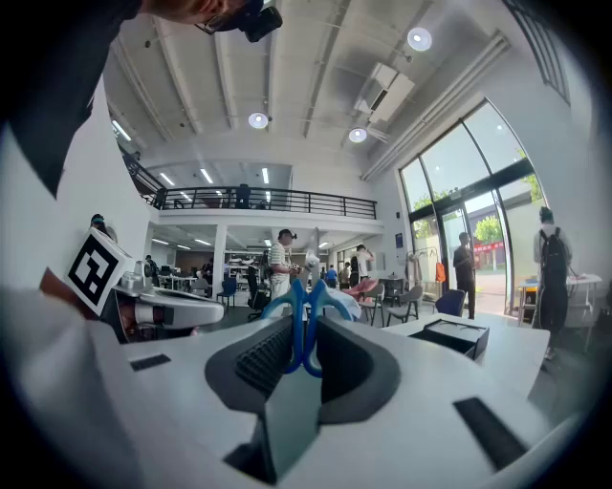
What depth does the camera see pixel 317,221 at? about 425 centimetres
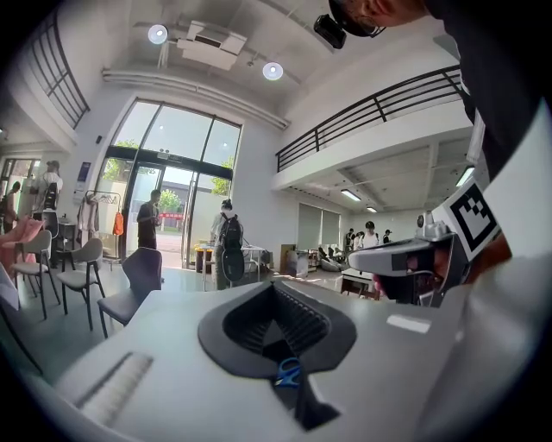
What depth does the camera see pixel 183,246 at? about 288 centimetres
